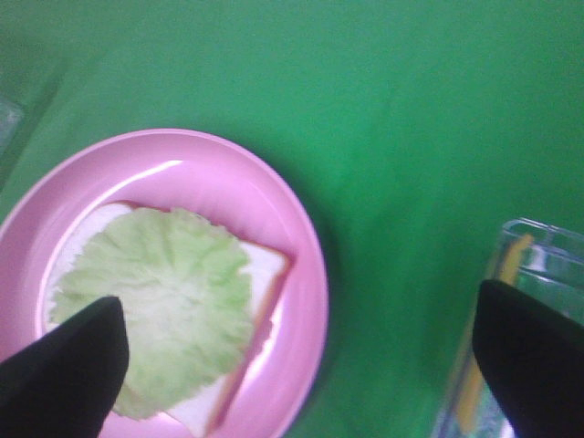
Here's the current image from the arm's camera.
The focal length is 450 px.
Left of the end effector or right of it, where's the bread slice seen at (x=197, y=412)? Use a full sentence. The bread slice seen at (x=197, y=412) lies to the gripper's left.
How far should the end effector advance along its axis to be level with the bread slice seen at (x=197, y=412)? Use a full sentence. In the gripper's forward direction, the gap from the tips to the bread slice seen at (x=197, y=412) measures 9.3 cm.
